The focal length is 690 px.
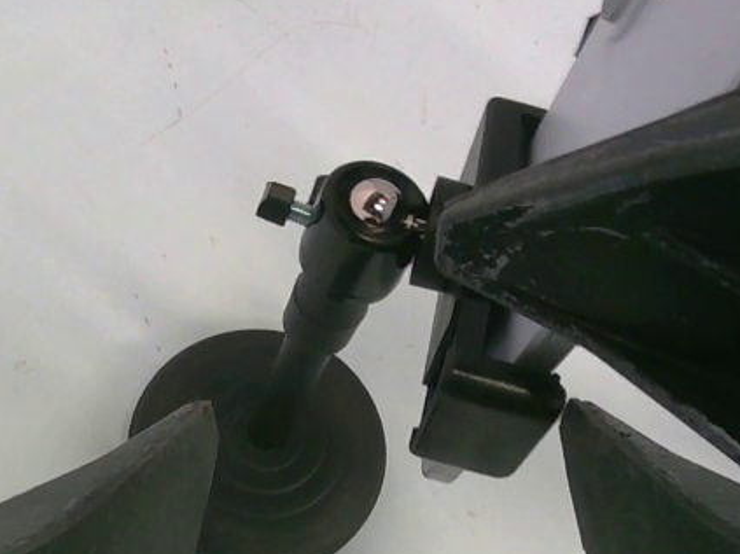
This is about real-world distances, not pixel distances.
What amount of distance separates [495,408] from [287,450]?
0.197 m

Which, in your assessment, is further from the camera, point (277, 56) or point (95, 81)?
point (277, 56)

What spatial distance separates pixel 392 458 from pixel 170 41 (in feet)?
0.907

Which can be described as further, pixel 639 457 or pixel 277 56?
pixel 277 56

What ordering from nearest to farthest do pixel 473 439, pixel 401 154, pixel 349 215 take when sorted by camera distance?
pixel 473 439 < pixel 349 215 < pixel 401 154

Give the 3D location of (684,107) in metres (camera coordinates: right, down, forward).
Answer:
(0.040, -0.021, 0.086)

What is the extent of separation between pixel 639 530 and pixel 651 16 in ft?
0.258

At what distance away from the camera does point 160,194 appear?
36.5 cm

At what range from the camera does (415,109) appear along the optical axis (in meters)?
0.433

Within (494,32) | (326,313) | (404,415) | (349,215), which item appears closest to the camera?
(349,215)

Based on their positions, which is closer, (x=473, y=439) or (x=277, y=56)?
(x=473, y=439)

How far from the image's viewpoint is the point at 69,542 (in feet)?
0.269

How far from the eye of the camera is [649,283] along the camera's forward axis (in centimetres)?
8.8

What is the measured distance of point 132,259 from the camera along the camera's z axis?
34.4cm

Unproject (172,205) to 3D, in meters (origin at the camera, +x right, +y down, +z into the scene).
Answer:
(-0.103, -0.037, 0.363)

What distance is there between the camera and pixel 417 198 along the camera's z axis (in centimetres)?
16.8

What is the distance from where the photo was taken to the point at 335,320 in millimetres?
196

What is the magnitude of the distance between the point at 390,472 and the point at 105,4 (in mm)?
320

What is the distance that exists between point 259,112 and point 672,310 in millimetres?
348

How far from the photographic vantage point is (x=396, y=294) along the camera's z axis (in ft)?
1.202

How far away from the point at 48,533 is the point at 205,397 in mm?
234

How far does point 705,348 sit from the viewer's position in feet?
0.288

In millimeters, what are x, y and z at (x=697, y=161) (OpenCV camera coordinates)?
(36, -13, 74)
